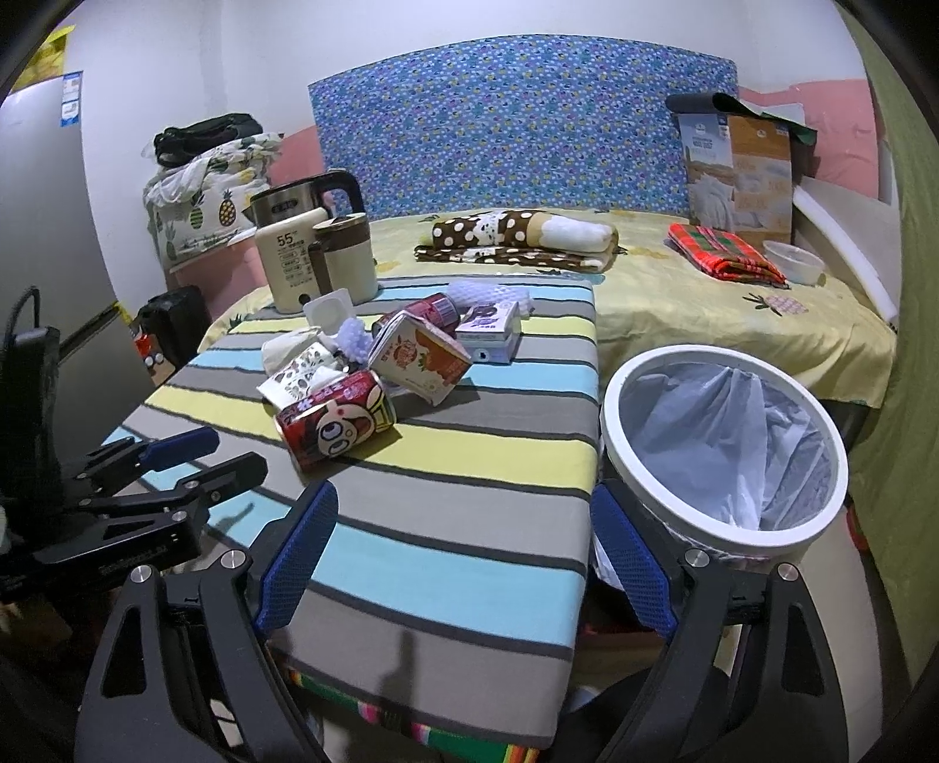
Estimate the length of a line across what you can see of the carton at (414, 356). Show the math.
True size ≈ 5.8 cm
Edges: (395, 384), (436, 326)
Size in pixels = sqrt((436 - 395)^2 + (384 - 326)^2) = 71 px
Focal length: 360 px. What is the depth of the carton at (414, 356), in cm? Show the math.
Distance = focal length * true size / size in pixels = 360 * 5.8 / 71 = 29.4 cm
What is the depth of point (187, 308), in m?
1.007
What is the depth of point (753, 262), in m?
0.630
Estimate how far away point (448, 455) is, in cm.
26.2
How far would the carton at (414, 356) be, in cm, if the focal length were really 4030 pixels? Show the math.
Distance = focal length * true size / size in pixels = 4030 * 5.8 / 71 = 329.2 cm
